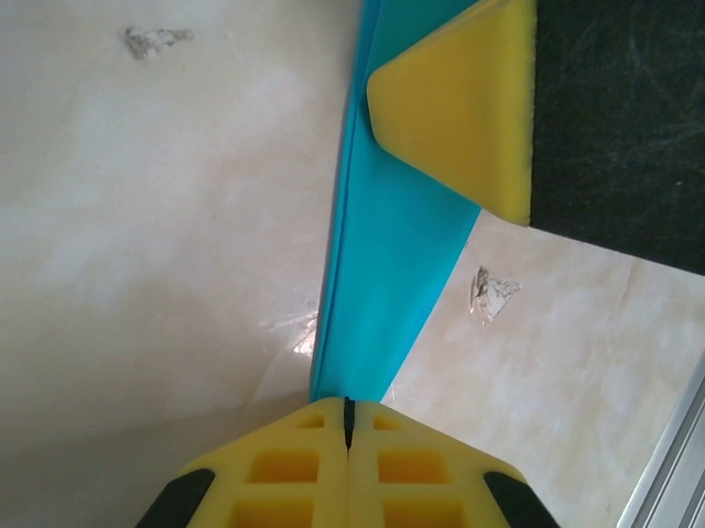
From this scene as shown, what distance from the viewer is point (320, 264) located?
0.093 meters

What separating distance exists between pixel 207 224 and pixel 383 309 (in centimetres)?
4.3

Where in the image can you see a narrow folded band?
[386,253]

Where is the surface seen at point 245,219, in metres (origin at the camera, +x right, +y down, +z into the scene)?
(-0.020, -0.010, 0.085)

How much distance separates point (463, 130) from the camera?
0.073m

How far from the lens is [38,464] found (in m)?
0.071

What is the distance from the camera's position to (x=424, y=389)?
0.108 metres

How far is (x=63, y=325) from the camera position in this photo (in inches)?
2.83

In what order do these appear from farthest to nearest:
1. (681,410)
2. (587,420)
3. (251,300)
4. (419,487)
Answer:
(681,410)
(587,420)
(251,300)
(419,487)

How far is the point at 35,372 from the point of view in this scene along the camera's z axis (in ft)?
0.231

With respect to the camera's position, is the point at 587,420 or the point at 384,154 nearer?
the point at 384,154

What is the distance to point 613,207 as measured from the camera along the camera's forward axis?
2.59 inches

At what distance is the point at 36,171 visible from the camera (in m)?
0.069

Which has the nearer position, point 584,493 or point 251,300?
point 251,300

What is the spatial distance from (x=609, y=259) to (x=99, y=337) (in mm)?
146

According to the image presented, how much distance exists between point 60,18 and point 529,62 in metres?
0.074

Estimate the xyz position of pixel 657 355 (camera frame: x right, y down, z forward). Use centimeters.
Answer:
(11.4, 3.2, 15.7)

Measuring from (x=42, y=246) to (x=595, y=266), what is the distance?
0.481ft
